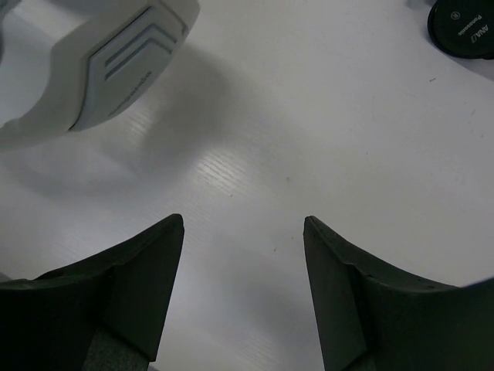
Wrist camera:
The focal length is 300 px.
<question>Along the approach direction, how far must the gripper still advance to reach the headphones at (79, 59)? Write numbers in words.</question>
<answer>Five centimetres</answer>
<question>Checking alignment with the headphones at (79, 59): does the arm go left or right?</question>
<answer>Left</answer>
